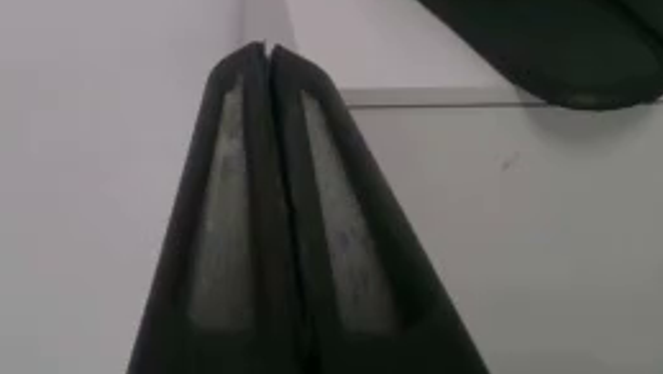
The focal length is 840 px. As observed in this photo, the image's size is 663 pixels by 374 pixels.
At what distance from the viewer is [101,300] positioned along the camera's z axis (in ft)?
2.45

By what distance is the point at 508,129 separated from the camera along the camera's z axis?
34.2cm

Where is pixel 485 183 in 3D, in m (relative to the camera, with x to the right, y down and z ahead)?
(0.062, -0.002, 0.361)

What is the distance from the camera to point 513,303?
42.2 centimetres

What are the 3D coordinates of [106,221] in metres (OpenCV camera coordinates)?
(-0.191, 0.030, 0.681)

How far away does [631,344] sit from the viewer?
0.46 meters

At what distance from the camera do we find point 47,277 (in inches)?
28.11

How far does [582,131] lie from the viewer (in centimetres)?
35.2

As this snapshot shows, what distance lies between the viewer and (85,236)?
690 mm

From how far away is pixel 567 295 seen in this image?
42.5cm

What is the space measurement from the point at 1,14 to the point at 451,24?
1.111ft

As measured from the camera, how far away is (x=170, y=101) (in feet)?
2.01

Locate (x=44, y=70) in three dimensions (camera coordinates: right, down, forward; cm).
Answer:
(-21.0, -8.4, 57.5)
